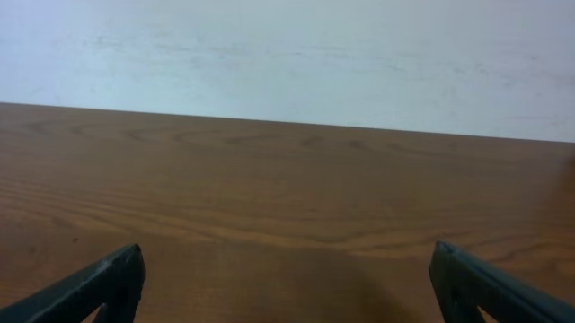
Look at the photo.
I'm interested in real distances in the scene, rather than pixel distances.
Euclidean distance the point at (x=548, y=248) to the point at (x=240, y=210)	14in.
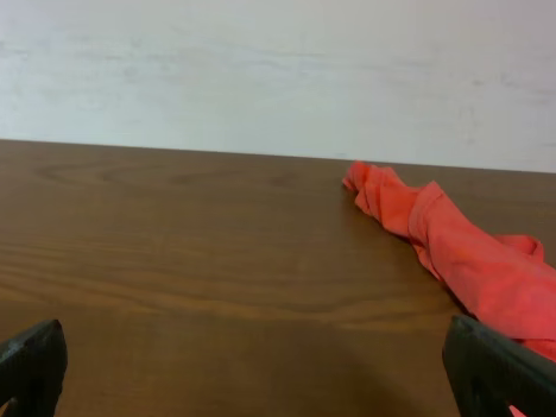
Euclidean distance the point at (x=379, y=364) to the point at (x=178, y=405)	6in.
